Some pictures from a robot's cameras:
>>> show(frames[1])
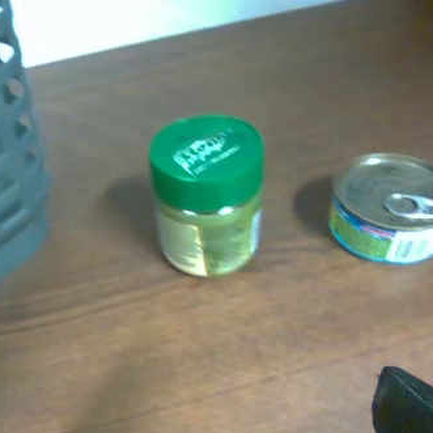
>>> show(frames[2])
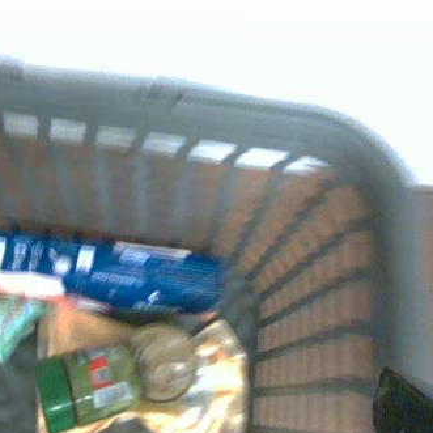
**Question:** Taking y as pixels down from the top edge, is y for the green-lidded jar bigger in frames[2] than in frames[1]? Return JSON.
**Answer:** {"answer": "yes"}

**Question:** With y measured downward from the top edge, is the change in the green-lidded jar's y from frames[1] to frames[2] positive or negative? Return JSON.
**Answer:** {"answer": "positive"}

